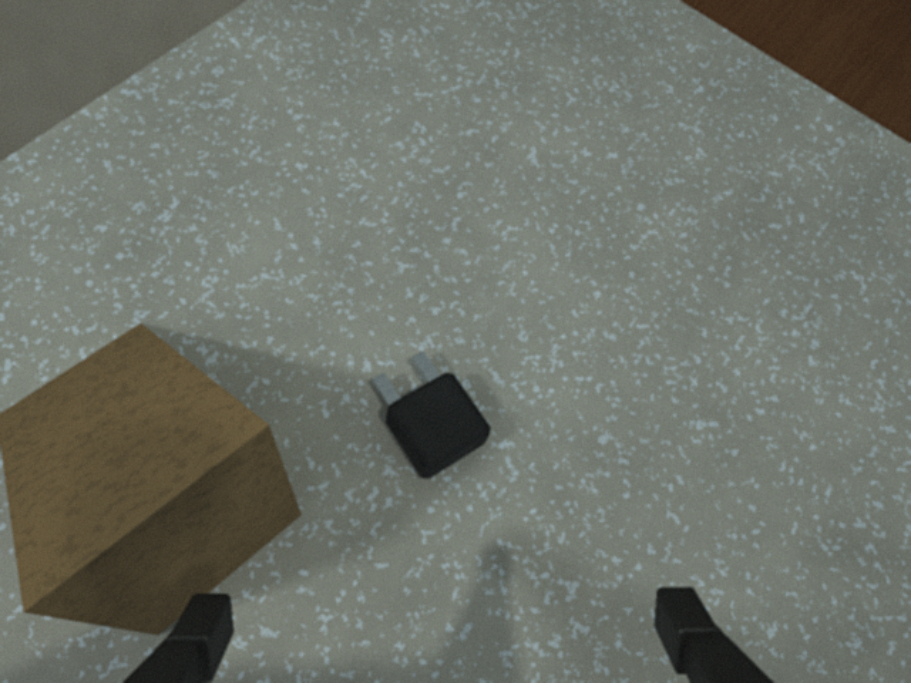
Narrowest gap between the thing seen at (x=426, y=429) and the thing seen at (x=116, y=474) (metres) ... 0.053
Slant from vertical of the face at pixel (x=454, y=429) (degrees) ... 90
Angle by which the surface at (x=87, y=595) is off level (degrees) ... 90
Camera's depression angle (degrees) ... 64
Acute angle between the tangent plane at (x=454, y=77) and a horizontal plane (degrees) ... 0
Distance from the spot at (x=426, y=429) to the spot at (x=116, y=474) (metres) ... 0.134
